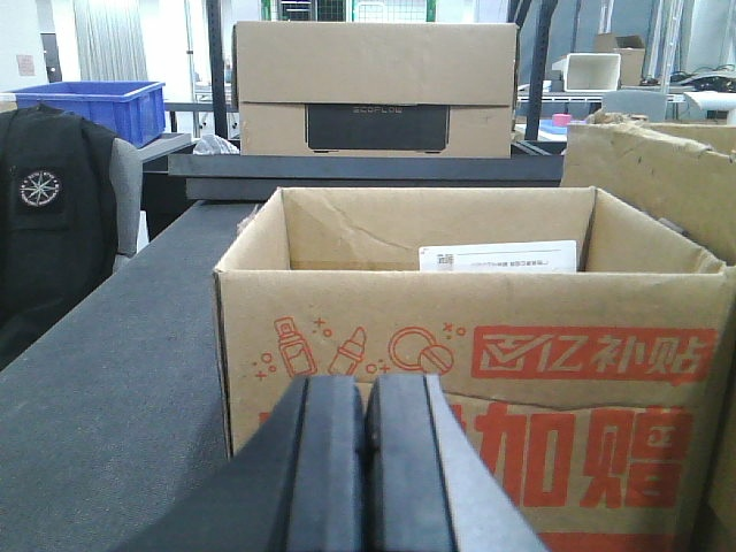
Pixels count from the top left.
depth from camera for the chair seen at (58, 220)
~984 millimeters

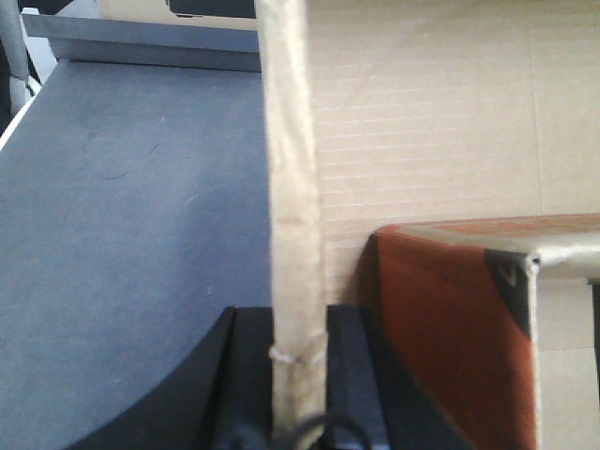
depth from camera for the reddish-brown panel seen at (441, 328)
~146 millimeters

